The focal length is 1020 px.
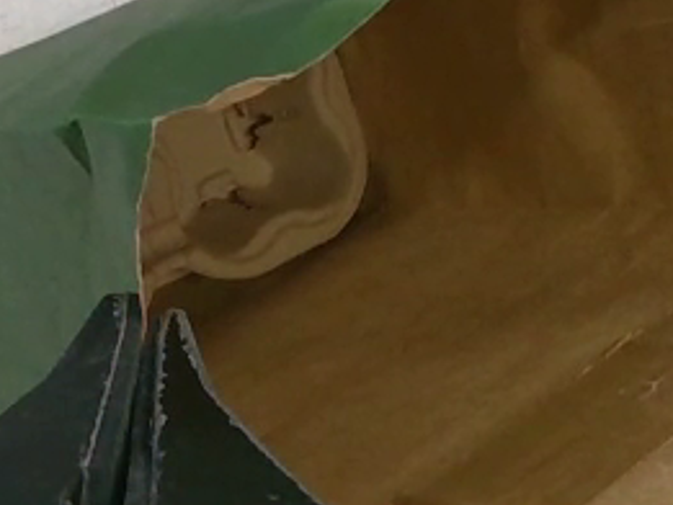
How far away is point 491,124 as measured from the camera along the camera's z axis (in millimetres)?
365

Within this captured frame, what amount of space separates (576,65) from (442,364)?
104 millimetres

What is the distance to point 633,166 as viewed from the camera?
32.5 centimetres

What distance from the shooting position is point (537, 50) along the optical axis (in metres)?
0.338

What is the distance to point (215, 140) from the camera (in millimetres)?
390

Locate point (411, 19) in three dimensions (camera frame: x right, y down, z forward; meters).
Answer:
(0.026, -0.085, 0.375)

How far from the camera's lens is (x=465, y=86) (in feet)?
1.207

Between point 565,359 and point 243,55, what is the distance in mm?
162

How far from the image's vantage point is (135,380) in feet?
0.357

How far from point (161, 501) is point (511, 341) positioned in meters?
0.233

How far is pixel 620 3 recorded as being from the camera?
0.309m

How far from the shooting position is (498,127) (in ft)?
1.188

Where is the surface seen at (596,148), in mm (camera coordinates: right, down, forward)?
(80, -33, 333)

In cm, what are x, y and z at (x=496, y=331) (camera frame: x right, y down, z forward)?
(4.6, 2.3, 30.9)

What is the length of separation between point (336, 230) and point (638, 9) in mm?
146

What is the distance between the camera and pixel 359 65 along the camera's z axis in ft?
1.329
